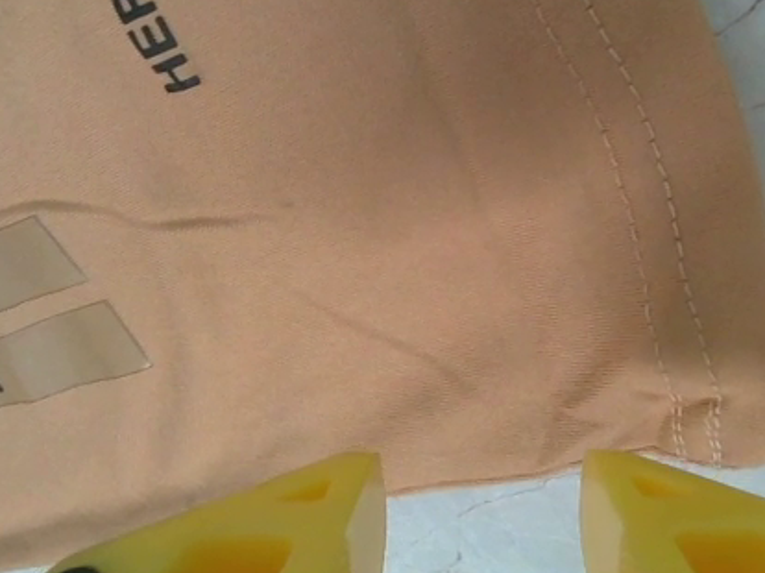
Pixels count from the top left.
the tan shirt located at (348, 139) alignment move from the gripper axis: Left 20 millimetres, then up 34 millimetres
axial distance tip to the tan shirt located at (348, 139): 36 millimetres
